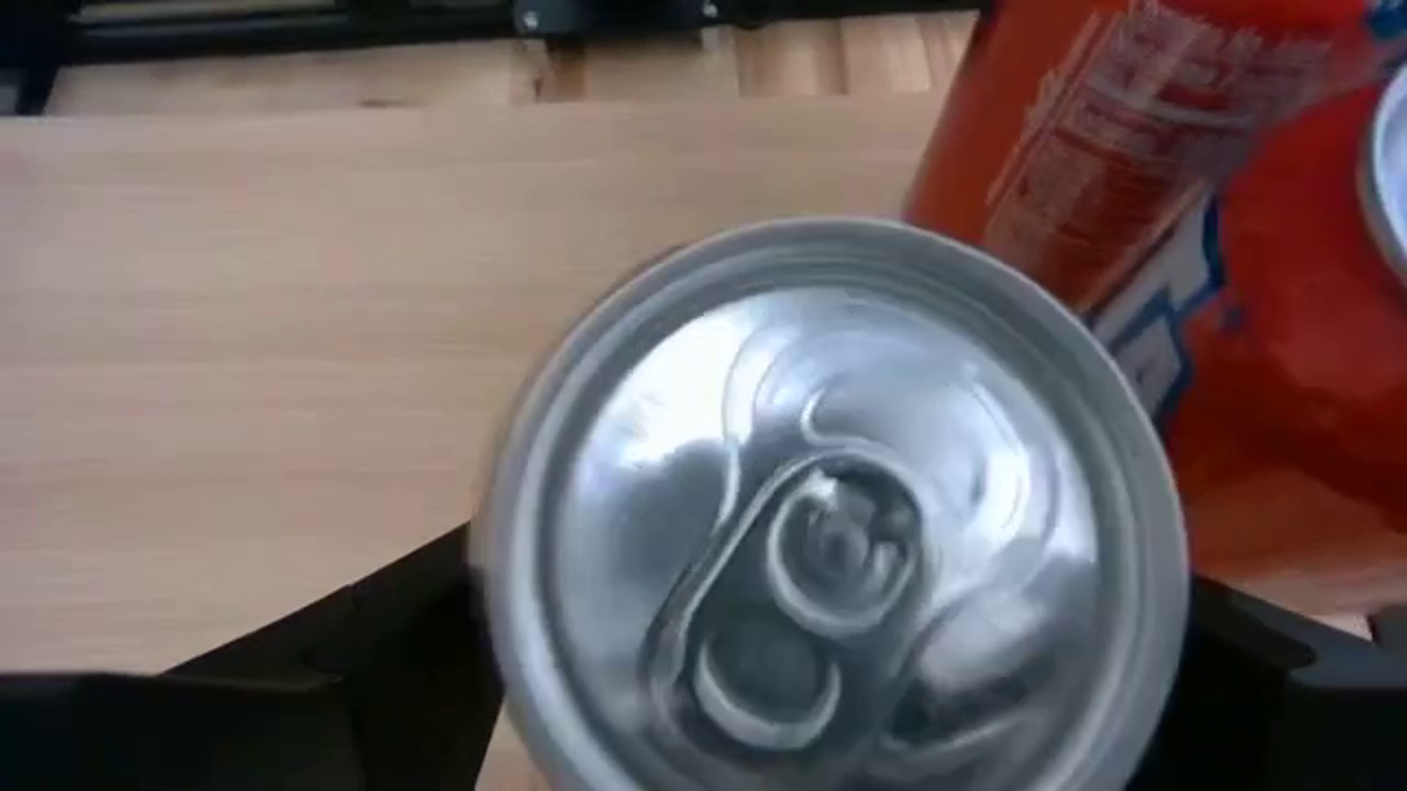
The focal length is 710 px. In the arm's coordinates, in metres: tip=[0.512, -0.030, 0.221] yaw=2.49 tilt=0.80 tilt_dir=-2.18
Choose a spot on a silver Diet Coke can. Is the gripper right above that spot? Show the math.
Silver Diet Coke can: at (832, 504)
Spot straight below the gripper: (763, 520)
Error right in the picture ~ 0.004 m
Error up in the picture ~ -0.010 m (measured parallel to the ground, though from here the point appears above the landing spot)
Picture right, in the arm's axes = (cos(yaw), sin(yaw)) = (cos(2.49), sin(2.49)) = (-0.795, 0.606)
Picture up, in the arm's axes = (-sin(yaw), cos(yaw)) = (-0.606, -0.795)
Move = error right * picture right + error up * picture up = 0.004 * (-0.795, 0.606) + (-0.010) * (-0.606, -0.795) = (0.003, 0.010) m
New position = tip + move = (0.512, -0.030) + (0.003, 0.010) = (0.515, -0.020) m
Distance to move = sqrt(0.003**2 + 0.010**2) = 0.010 m
Lined up (within 0.02 m)? 0.010 < 0.02, so yes
